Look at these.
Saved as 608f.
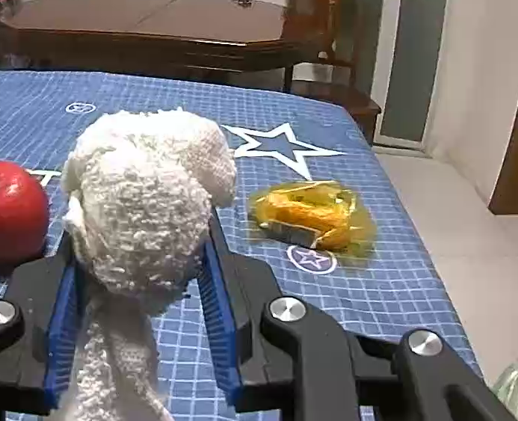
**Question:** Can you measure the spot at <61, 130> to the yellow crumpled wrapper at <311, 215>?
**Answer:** 13.5 in.

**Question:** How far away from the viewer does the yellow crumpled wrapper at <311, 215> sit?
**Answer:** 15.5 in.

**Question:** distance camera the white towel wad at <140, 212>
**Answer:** 4.1 in.

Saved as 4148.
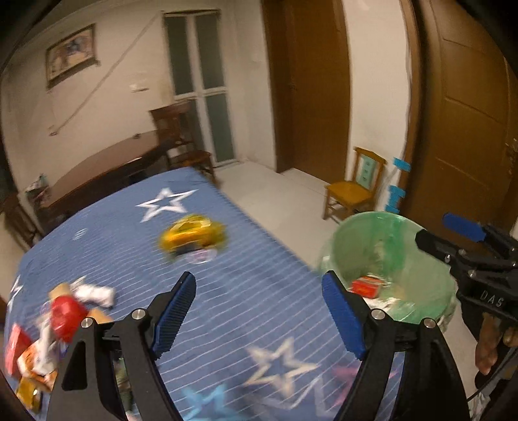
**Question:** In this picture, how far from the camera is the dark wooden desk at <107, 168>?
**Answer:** 31.2 in.

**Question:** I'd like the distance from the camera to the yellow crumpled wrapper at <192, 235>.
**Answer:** 11.9 in.

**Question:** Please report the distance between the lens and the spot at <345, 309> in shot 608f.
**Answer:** 13.4 in.

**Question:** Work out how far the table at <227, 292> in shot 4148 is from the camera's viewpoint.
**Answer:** 9.8 in.

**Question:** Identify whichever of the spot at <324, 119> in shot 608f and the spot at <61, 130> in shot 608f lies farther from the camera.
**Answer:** The spot at <324, 119> in shot 608f.

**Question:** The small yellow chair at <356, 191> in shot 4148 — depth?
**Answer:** 48.1 in.

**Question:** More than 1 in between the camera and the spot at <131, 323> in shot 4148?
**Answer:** Yes.

